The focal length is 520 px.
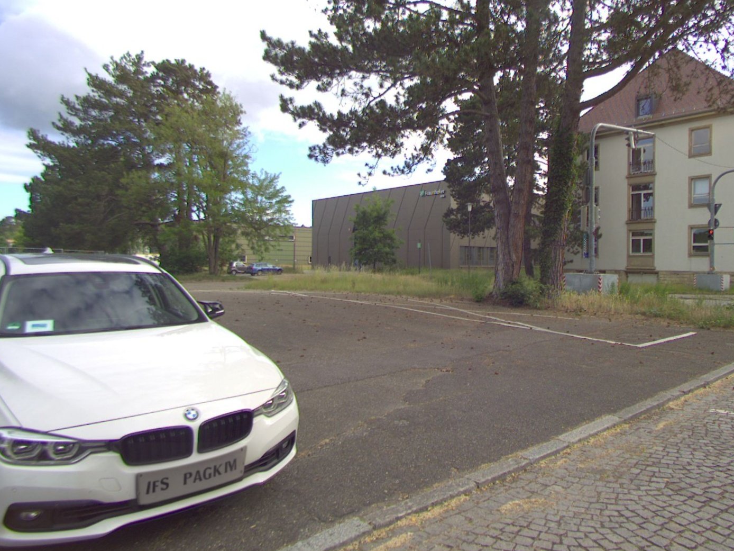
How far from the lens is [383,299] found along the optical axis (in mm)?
16808

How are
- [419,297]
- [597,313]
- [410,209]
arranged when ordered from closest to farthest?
[597,313], [419,297], [410,209]

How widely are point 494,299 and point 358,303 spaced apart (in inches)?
169

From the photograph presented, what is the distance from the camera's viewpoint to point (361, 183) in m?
12.9

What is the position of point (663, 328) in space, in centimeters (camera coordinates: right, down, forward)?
(637, 109, 1096)

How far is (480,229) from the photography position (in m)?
40.0

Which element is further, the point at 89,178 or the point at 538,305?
the point at 89,178

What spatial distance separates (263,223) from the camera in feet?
135

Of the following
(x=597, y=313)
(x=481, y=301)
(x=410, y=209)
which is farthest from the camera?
(x=410, y=209)

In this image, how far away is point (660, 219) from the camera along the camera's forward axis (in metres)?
38.4

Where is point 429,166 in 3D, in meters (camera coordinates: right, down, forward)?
(2.61, -4.29, 21.42)

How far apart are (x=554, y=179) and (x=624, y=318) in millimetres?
5262

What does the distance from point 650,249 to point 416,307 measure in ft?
120

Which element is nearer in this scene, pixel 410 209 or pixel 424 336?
pixel 424 336

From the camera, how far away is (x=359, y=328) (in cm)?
1036

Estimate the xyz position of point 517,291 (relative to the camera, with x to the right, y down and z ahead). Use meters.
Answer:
(4.48, 0.46, 15.28)

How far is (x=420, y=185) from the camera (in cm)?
5885

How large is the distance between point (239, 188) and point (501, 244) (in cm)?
2927

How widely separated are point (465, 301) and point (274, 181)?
2864 cm

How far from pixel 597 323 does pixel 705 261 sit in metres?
30.9

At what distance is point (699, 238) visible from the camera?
38.6 metres

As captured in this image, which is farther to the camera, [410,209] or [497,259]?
[410,209]

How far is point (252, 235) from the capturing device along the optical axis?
43.4m
